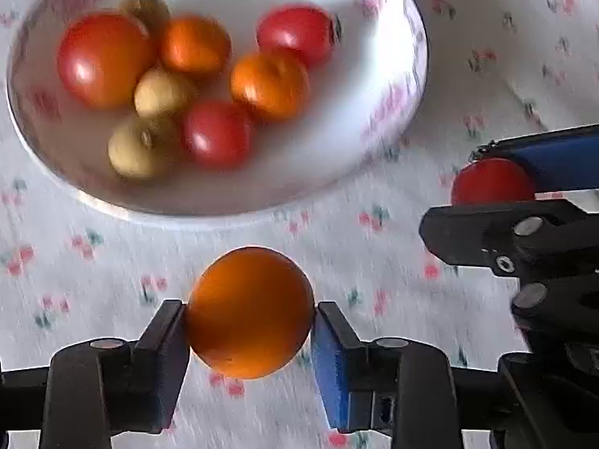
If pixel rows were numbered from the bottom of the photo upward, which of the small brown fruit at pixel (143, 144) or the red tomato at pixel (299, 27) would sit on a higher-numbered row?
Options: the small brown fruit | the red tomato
the red tomato
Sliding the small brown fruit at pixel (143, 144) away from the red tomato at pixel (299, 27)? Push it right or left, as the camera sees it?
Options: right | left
left
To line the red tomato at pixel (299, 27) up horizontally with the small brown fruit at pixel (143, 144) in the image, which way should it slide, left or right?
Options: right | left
left
